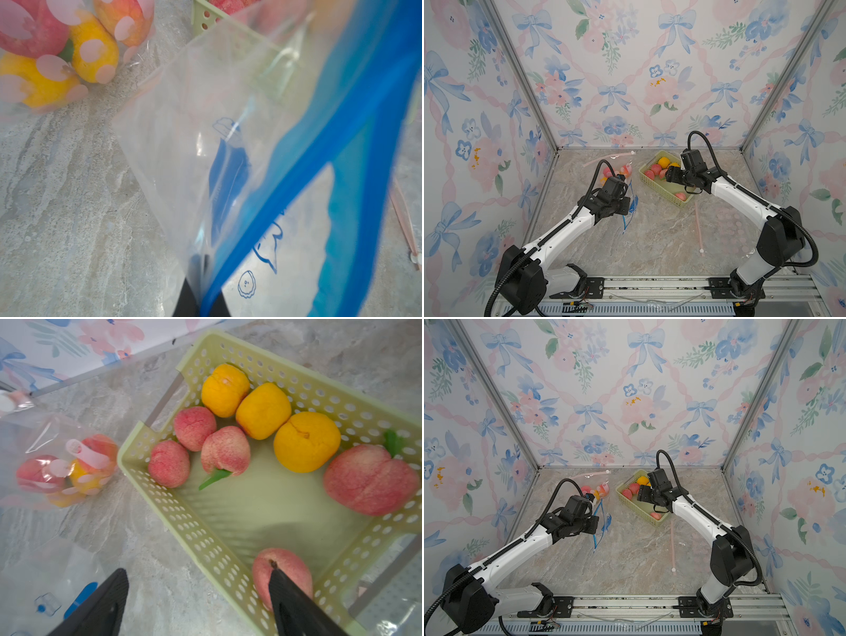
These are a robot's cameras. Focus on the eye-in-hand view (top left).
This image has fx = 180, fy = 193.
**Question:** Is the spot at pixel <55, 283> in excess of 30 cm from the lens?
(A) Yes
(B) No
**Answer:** (B)

